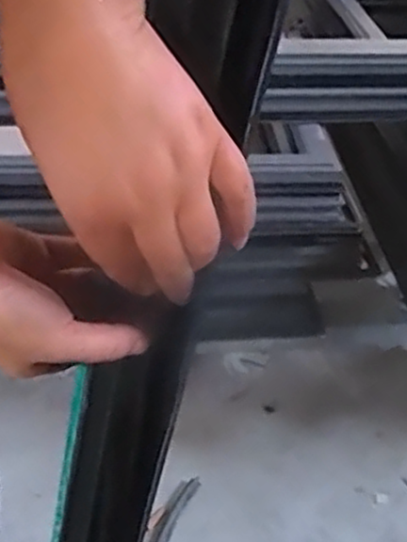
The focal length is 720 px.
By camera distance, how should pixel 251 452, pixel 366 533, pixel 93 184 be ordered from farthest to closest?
pixel 251 452
pixel 366 533
pixel 93 184

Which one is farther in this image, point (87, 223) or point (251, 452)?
point (251, 452)

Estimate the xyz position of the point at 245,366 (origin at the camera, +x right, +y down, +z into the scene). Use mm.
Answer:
(61, 139, 1038)

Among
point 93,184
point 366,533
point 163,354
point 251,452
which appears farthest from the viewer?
point 251,452

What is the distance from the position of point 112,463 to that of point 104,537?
0.235 ft

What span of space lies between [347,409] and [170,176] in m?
0.866

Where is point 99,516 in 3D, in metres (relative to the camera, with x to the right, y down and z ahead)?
(-0.075, 0.176, 0.507)

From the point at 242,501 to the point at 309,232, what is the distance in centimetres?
39.4

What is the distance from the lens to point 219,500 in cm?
98.5

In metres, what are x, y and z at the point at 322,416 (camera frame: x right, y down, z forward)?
(0.188, 0.229, 1.108)

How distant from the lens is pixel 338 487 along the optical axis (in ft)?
3.294

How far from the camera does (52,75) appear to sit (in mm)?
301

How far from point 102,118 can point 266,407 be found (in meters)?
0.874

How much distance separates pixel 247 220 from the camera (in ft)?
1.190

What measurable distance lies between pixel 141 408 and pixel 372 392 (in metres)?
0.776

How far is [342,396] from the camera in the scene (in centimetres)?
113.4

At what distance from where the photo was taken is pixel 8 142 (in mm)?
891

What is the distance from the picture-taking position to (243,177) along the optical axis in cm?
34.1

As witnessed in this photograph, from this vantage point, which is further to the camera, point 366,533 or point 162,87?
point 366,533

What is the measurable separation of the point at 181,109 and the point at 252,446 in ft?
2.655

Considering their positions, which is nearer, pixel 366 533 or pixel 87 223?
pixel 87 223

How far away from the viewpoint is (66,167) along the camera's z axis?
31.8 centimetres

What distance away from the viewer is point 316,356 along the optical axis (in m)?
1.181
